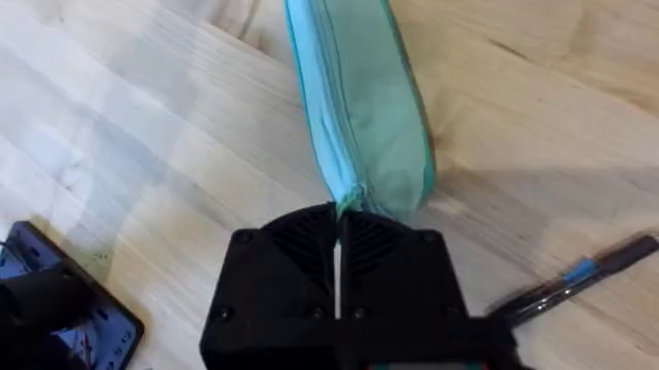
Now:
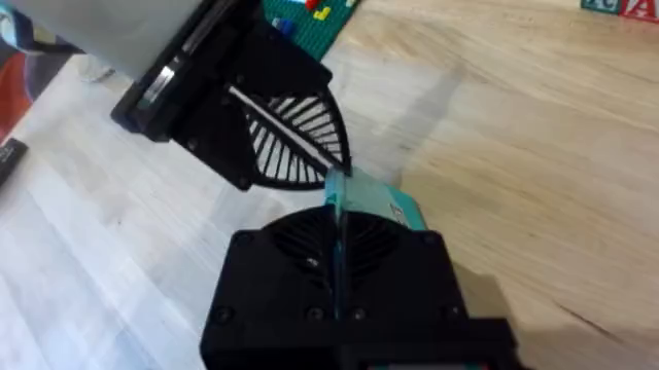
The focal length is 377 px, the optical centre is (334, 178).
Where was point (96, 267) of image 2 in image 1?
[52, 70]
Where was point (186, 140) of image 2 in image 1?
moved
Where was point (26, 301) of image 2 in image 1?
out of view
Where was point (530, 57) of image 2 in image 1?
out of view
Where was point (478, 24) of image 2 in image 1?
out of view
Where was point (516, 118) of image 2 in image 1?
out of view
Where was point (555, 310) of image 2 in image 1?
[488, 49]
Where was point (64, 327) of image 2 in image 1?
[38, 129]
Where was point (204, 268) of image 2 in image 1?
[167, 56]
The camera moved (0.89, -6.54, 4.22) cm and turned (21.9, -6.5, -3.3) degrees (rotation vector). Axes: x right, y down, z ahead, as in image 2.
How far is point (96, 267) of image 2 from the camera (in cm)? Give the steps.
In image 1: (52, 70)
Lens distortion: small
With the camera's turn undone = (52, 70) rotated by (-21.9, 6.5, 3.3) degrees = (125, 206)
Parallax in y = 206 - 267 = -61 px
Pixels from centre = 206 - 178 = 28 px
Depth = (focal length × move down - pixels from centre × move ahead) / parallax = (377 × (-6.54) - 28 × 4.22) / (-61) = (-2465.58 - 118.16) / (-61) = -2583.74 / (-61) = 42.4 cm
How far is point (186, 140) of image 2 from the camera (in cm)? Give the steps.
In image 1: it moved, so can't triangulate
Depth by eye ≈ 21.0 cm
